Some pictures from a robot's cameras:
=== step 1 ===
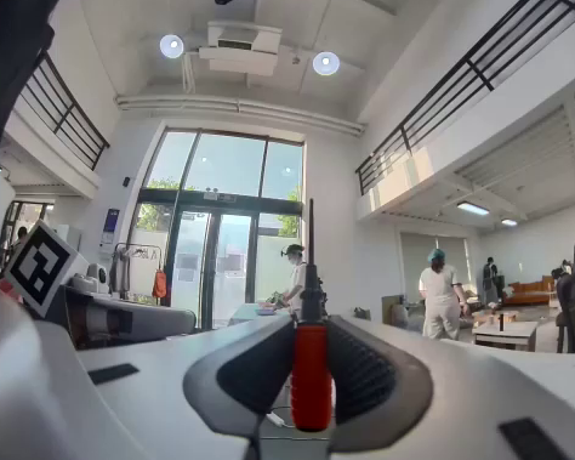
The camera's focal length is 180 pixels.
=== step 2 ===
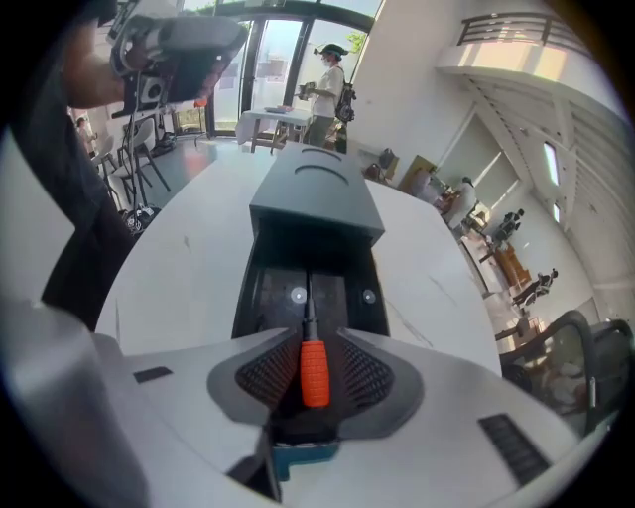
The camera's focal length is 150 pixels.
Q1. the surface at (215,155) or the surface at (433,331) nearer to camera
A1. the surface at (433,331)

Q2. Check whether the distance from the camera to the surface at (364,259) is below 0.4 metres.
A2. yes

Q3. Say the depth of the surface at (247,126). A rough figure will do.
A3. 1.2 metres

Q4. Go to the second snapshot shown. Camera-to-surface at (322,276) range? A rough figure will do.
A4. 0.2 metres

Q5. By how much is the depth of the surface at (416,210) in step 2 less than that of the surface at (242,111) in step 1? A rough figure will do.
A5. 3.5 metres

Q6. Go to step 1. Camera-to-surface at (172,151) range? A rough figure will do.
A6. 3.8 metres

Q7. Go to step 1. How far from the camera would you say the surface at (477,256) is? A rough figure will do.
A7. 4.2 metres

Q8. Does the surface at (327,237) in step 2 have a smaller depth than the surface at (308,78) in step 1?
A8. yes

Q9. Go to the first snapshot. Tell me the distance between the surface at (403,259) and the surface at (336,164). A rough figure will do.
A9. 2.9 metres

